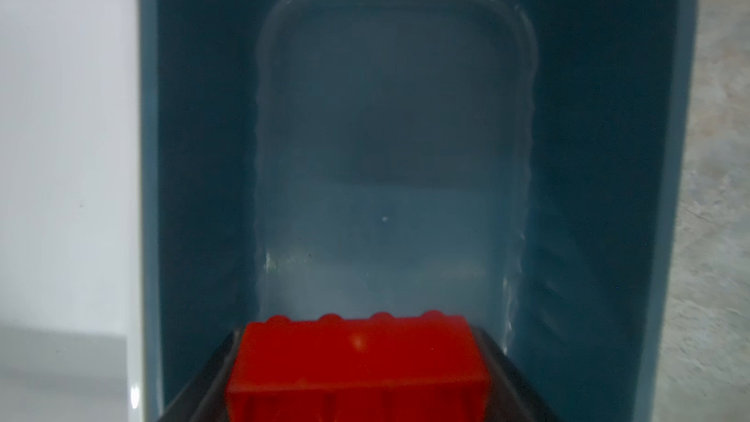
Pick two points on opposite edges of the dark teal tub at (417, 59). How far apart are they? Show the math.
True size ≈ 16.3 cm
Edge pixels: (144, 166), (679, 166)
Apparent size = 679 − 144 = 535 px
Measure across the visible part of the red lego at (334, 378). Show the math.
True size ≈ 6.1 cm
Edge pixels: (230, 378), (489, 378)
Apparent size = 489 − 230 = 259 px
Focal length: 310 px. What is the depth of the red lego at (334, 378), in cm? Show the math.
Distance from the camera = focal length × true size ÷ apparent size = 310 × 6.1 ÷ 259 = 7.3 cm
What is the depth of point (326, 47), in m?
0.15
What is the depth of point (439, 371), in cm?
7.3
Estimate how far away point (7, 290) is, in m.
0.18
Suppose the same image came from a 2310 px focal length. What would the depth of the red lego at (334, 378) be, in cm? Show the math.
Distance from the camera = focal length × true size ÷ apparent size = 2310 × 6.1 ÷ 259 = 54.4 cm
